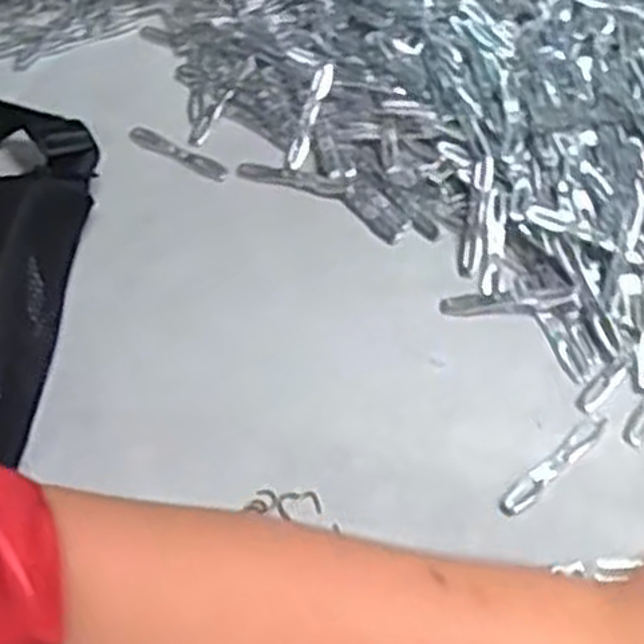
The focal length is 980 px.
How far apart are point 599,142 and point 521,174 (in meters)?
0.048

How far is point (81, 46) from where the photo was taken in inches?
25.48

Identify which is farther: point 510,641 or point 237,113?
point 237,113

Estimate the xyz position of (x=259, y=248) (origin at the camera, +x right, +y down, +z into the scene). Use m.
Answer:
(-0.034, -0.041, 0.543)

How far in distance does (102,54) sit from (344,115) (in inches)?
6.99

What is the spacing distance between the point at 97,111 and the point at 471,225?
24.5 cm

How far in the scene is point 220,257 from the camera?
1.778 ft

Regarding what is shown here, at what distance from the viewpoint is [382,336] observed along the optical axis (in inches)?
19.93

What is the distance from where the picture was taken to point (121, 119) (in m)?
0.599

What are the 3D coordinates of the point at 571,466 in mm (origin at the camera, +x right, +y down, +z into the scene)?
(118, 68, 464)

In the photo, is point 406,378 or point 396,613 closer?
point 396,613

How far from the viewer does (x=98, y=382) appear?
503mm

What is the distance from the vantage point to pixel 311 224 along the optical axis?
551mm

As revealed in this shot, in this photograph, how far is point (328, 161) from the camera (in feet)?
1.869

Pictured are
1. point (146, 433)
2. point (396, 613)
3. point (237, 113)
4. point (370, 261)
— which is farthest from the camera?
point (237, 113)

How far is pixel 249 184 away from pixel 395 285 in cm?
11.0

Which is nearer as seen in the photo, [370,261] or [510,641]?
[510,641]

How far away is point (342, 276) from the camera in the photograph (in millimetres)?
529

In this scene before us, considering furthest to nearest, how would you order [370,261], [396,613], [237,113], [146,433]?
[237,113], [370,261], [146,433], [396,613]

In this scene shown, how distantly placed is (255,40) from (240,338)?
21.9cm

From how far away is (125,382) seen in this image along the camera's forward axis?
502mm

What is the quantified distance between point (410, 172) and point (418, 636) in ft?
0.985

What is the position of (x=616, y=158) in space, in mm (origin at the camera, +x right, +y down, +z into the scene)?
(162, -90, 530)
